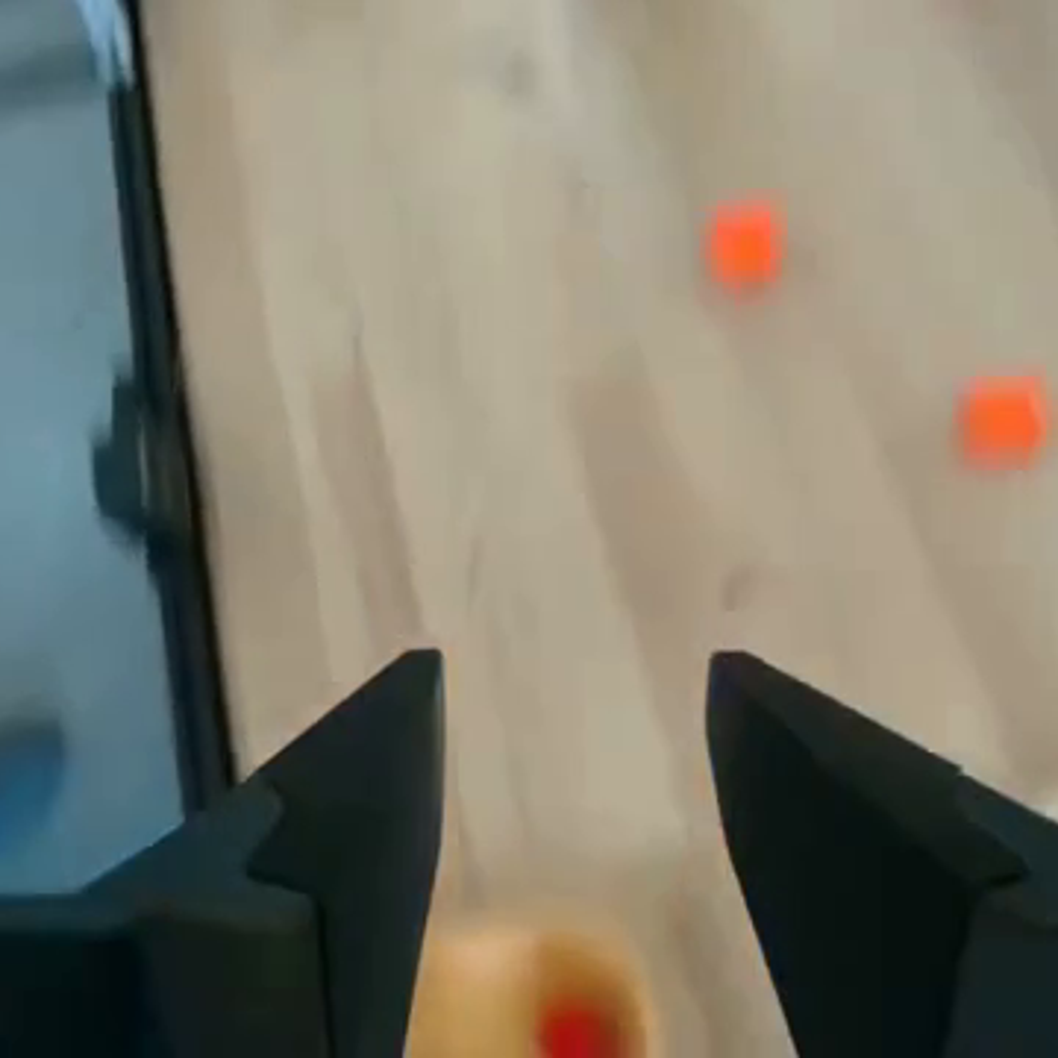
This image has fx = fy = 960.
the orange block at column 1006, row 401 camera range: 46 centimeters
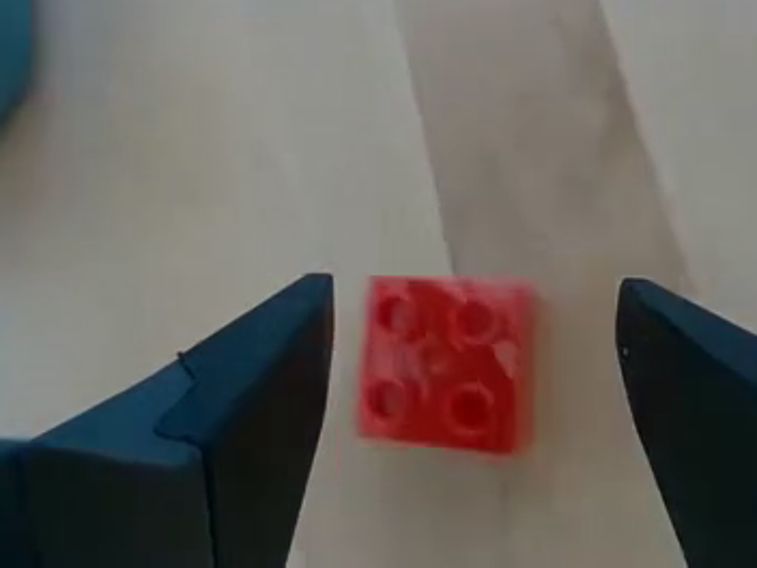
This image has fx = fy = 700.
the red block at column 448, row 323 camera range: 14 centimeters
